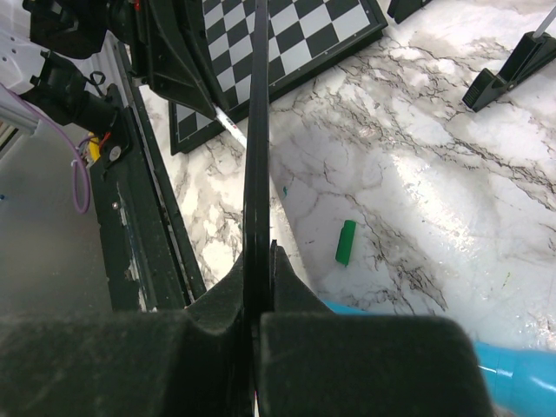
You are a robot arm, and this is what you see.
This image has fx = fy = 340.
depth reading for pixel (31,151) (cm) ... 80.3
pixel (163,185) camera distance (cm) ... 50.3
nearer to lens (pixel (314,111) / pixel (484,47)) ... pixel (484,47)
